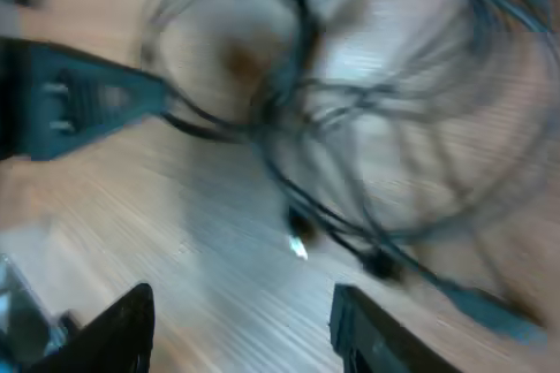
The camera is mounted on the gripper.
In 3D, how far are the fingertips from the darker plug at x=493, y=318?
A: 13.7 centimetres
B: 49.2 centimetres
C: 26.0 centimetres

A

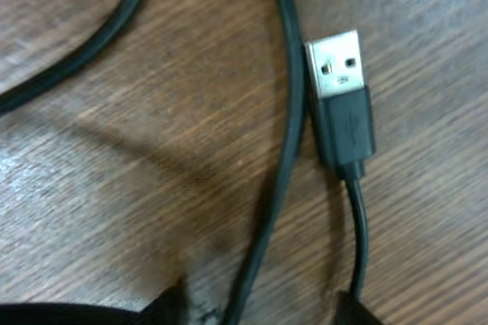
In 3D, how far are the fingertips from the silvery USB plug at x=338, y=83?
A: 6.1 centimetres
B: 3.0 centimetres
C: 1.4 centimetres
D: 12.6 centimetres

A

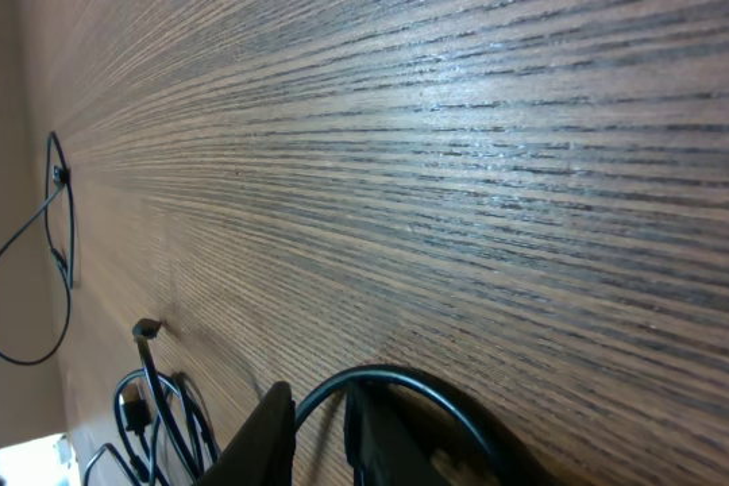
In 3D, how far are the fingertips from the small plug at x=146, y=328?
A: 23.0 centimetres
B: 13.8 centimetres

B

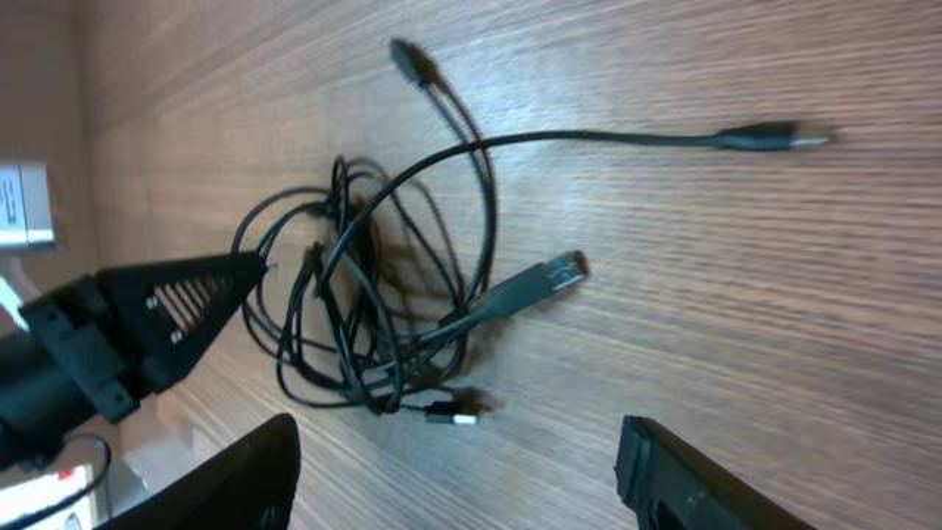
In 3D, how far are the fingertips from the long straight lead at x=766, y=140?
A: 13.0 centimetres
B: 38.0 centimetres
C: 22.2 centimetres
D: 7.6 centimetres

A

